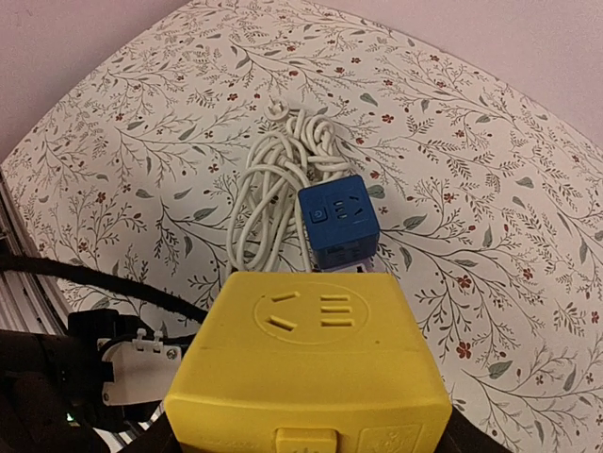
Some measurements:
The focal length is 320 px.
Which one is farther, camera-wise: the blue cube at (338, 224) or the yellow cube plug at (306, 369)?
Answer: blue cube
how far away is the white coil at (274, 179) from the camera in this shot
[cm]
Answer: 39.0
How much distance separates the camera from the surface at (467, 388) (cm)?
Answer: 27.4
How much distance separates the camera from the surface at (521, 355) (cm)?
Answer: 28.1
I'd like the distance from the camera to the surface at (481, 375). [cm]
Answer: 27.8
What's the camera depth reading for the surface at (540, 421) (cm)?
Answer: 24.4
